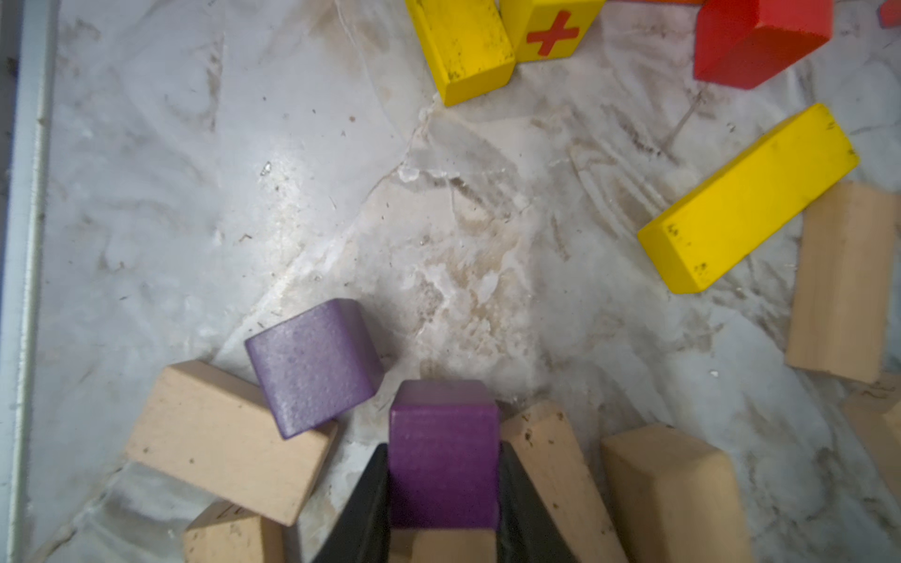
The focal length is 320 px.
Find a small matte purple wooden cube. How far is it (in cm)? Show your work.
Position in the image: (314, 358)
Opposite edges: (297, 315), (339, 414)
Size in pixels = √((339 - 297)² + (414 - 315)²) = 108 px
True size ≈ 3.0 cm
Distance from the camera = focal length · true size / size in pixels = 320 · 3.0 / 108 = 8.9 cm
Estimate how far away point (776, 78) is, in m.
0.147
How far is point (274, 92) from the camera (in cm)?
12.8
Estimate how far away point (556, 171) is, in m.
0.135
